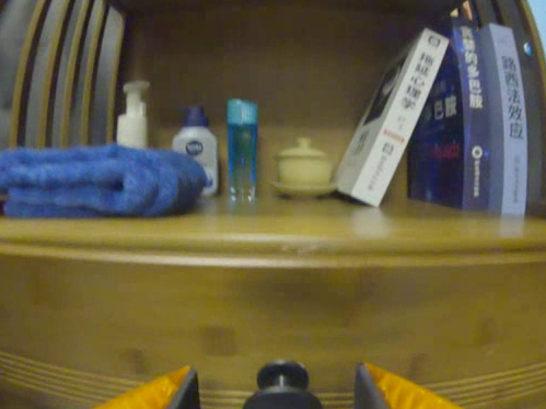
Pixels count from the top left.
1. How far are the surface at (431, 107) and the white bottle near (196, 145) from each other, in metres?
0.319 metres
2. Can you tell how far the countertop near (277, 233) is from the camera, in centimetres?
20.0 centimetres
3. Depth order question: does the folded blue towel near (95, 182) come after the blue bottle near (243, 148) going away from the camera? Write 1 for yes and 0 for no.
0
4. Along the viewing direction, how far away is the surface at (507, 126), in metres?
0.317 metres
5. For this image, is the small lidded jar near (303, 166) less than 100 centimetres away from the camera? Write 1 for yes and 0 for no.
1
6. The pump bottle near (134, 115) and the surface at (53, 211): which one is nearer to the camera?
the surface at (53, 211)
